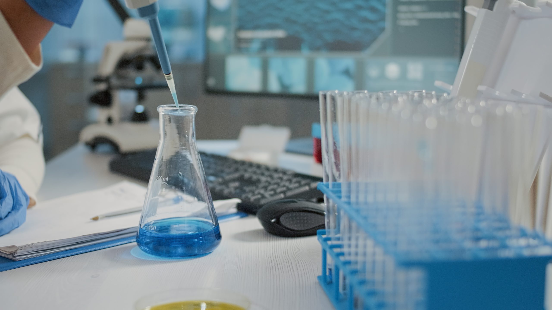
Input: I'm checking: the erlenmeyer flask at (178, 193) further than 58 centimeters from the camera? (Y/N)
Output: Y
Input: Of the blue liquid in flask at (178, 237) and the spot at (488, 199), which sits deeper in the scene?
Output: the blue liquid in flask at (178, 237)
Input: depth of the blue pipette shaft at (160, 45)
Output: around 78.5 centimeters
